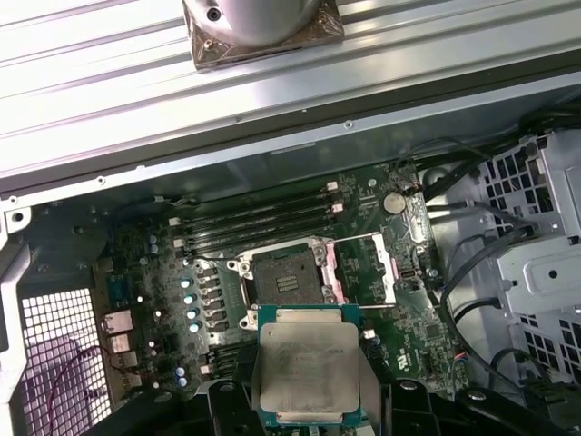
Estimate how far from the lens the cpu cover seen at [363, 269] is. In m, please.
0.335 meters
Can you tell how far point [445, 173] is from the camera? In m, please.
0.354 meters
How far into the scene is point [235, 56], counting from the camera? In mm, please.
367 millimeters
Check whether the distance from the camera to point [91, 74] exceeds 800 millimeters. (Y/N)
N
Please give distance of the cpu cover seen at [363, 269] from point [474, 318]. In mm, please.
118 millimeters
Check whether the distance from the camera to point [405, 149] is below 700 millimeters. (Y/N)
Y
